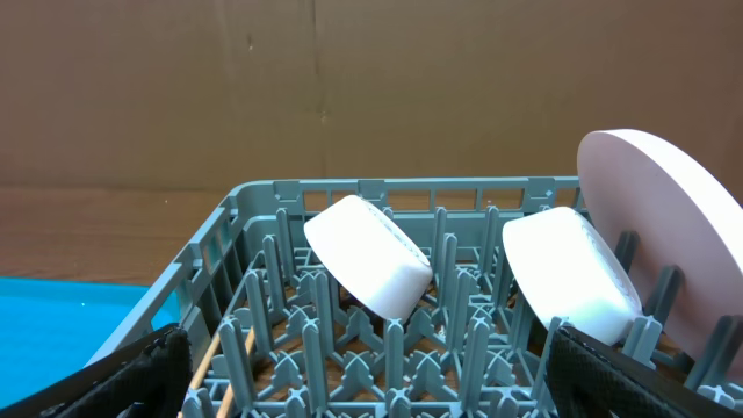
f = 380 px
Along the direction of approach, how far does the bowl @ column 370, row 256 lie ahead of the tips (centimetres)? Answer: 16 cm
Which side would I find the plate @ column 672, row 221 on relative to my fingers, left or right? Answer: right
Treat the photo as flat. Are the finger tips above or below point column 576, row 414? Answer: above
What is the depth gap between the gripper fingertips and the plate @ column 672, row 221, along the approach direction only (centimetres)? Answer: 13 cm
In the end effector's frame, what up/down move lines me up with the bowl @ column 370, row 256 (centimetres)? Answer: down: 7 cm
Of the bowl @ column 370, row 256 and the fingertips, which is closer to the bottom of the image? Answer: the fingertips
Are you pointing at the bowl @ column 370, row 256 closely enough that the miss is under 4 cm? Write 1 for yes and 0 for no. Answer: 0
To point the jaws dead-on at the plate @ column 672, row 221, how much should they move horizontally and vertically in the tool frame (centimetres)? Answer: right: 18 cm, down: 3 cm
